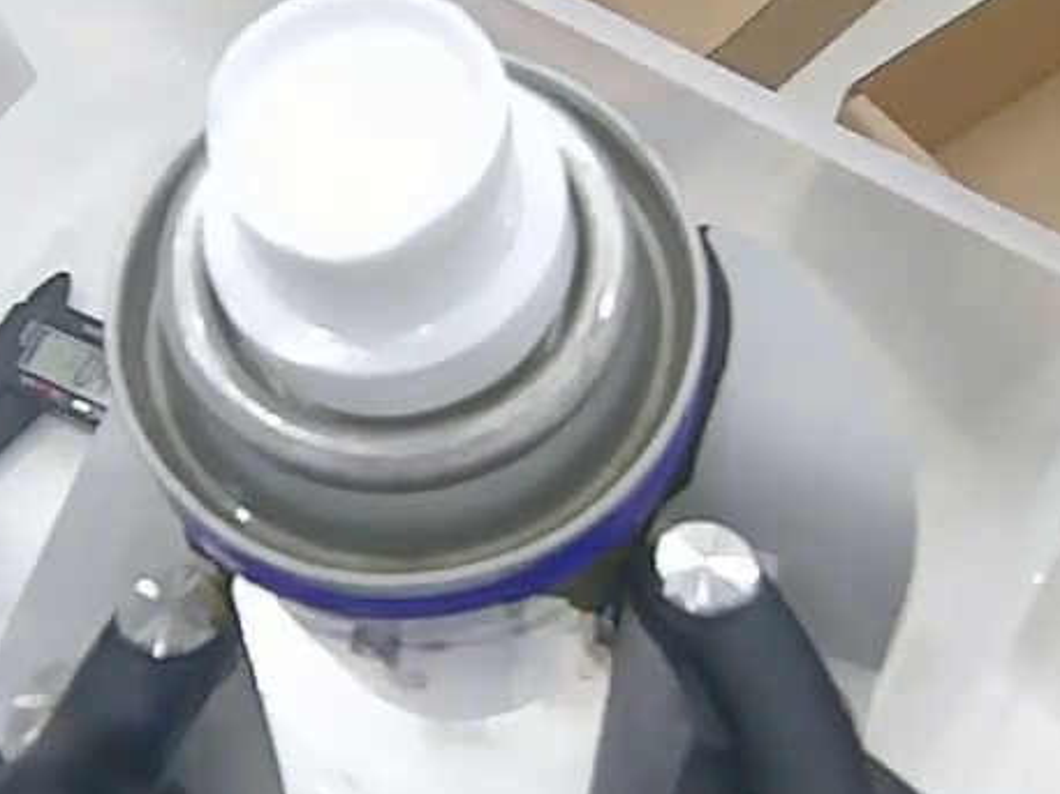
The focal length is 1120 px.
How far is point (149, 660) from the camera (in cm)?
8.5
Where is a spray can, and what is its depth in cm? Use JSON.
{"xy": [396, 332], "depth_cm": 6.8}
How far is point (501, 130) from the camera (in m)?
0.065
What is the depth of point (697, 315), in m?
0.082
